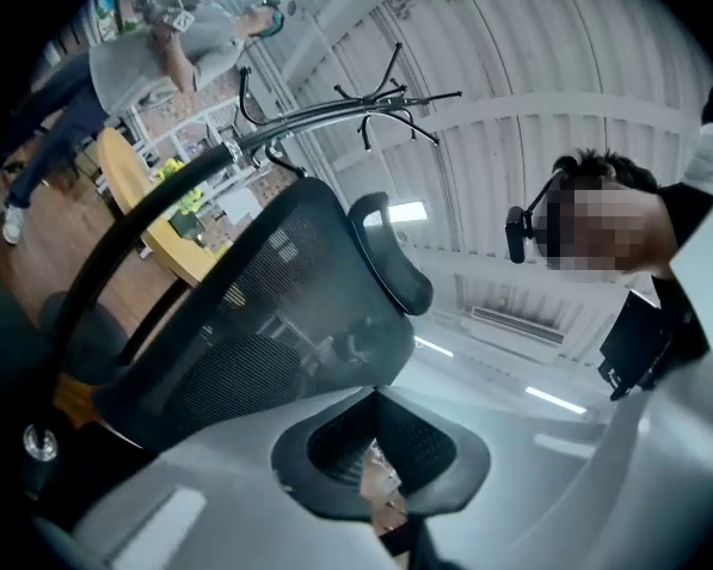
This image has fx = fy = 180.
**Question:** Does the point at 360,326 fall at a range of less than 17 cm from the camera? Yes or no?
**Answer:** No.

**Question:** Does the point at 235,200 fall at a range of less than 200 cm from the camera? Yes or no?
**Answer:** Yes.

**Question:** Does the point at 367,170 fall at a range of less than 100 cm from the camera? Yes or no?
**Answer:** No.

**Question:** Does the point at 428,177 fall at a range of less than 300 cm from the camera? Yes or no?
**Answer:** Yes.

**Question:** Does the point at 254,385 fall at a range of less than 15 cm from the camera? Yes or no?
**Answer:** No.

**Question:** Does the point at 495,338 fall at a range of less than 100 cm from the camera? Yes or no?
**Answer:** No.

